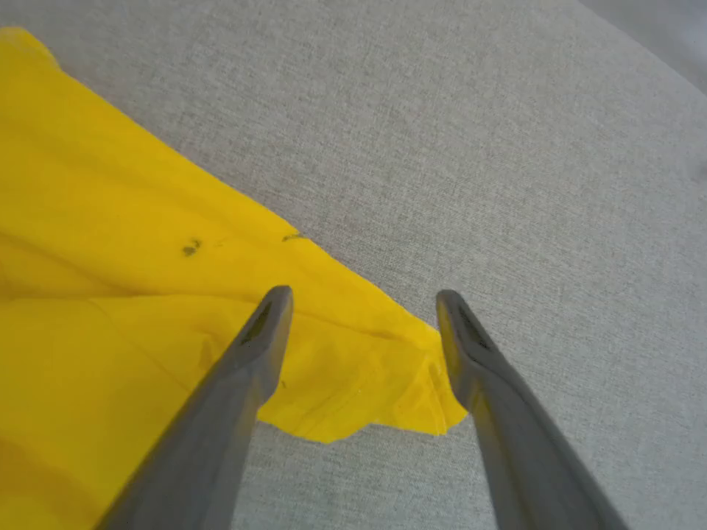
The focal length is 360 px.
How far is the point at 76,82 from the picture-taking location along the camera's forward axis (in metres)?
0.118

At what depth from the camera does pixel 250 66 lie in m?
0.142

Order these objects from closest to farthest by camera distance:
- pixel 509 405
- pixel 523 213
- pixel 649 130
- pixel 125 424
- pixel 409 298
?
pixel 509 405, pixel 125 424, pixel 409 298, pixel 523 213, pixel 649 130

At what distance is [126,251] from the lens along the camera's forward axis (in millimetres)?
118

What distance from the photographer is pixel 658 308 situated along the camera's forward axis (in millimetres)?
194

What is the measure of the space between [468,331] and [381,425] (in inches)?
2.92

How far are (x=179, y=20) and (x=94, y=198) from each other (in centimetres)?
7.7

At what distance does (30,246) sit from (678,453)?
31.1cm

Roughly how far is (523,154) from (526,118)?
0.020 meters

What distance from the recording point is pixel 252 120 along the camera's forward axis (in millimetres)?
140

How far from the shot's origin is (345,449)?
13.9 cm

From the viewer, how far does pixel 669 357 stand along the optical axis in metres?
0.194

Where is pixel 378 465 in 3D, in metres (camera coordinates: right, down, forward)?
(0.010, 0.079, 0.142)

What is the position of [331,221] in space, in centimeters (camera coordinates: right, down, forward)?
(-0.8, -1.7, 14.4)

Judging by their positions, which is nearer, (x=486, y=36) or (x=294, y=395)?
(x=294, y=395)

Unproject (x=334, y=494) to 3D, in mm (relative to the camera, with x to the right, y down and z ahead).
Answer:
(-7, 87, 137)

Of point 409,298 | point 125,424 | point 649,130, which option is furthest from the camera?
point 649,130

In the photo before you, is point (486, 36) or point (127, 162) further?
point (486, 36)

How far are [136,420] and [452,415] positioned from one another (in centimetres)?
11.5

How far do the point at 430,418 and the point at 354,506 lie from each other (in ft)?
0.146

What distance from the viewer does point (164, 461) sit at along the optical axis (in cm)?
5.7

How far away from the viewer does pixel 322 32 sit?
0.503 feet

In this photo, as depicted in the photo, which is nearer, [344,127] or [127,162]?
[127,162]
